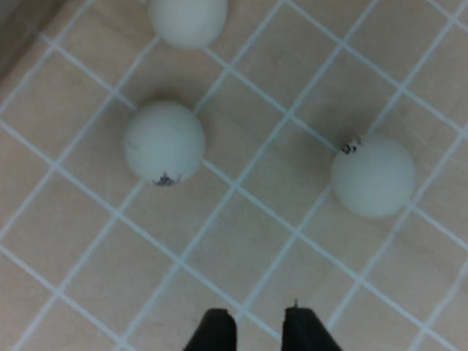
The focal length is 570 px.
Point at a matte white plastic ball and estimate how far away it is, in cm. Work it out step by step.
Pixel: (187, 0)
Endpoints: (147, 10), (227, 10)
Size in pixels = 227 - 147 = 80 px
True size ≈ 3.8 cm
Distance = focal length · true size / size in pixels = 570 · 3.8 / 80 = 27.1 cm
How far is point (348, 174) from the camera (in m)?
0.269
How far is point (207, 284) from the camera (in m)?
0.289
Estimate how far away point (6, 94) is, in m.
0.296
